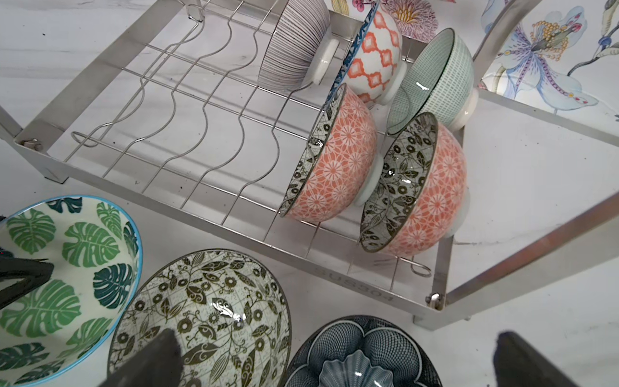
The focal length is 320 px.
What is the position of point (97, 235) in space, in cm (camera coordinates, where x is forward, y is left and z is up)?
(29.6, 18.1, -3.3)

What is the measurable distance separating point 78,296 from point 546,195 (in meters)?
0.483

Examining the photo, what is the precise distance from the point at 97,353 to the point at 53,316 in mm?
44

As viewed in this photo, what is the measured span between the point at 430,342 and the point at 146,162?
1.069ft

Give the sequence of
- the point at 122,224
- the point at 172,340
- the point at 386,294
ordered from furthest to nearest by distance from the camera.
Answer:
the point at 122,224 > the point at 386,294 > the point at 172,340

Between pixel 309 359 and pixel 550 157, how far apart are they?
37.7 centimetres

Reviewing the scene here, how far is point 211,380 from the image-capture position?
26.4 centimetres

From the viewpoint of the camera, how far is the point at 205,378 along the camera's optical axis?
0.264 metres

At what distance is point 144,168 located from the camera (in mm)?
349

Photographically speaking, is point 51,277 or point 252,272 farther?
point 51,277

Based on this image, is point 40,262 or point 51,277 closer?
point 40,262

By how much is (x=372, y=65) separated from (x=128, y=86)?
0.297m

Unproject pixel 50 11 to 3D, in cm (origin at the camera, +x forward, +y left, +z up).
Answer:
(44.5, 34.8, 23.2)

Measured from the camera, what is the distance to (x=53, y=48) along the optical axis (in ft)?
1.362

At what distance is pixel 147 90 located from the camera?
15.58 inches

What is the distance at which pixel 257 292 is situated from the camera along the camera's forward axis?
27.3 centimetres

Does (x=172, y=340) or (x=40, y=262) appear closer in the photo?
(x=172, y=340)

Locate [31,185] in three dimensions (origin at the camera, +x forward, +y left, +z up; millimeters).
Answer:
(335, 268, 9)

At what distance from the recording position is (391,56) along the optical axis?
0.284 m

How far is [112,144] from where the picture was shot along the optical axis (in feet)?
1.184

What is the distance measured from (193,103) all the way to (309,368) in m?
0.299

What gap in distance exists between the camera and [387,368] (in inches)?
10.28

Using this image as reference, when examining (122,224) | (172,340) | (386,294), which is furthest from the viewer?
(122,224)
